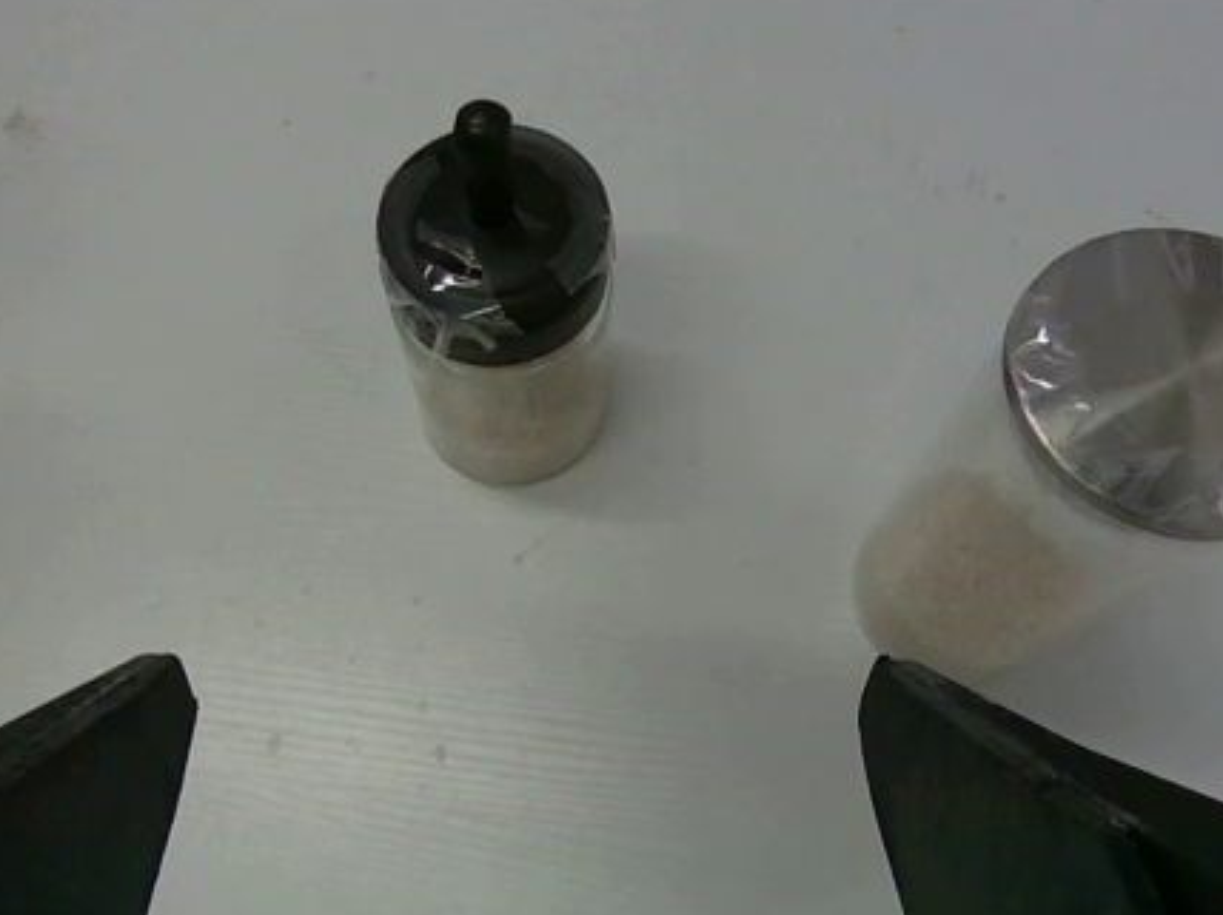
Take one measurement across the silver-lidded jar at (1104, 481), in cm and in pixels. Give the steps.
True size ≈ 6.4 cm
Edges: (1016, 307), (1152, 576)
Size in pixels = √((1152 - 1016)² + (576 - 307)²) = 301 px
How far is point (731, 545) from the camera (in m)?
0.370
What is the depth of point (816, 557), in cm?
36.7
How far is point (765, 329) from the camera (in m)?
0.397
